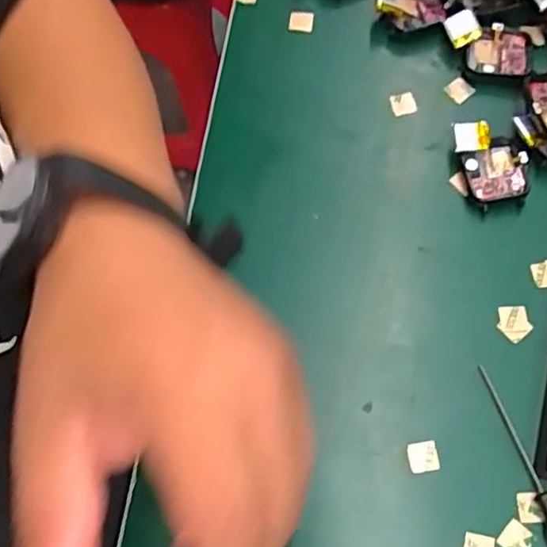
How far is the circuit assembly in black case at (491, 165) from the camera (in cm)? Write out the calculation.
Edges: (483, 120), (483, 210)
True size ~ 5.5 cm
Size in pixels = 210 - 120 = 90 px
Focal length ~ 600 px
Distance from the camera = focal length * true size / size in pixels = 600 * 5.5 / 90 = 36.7 cm
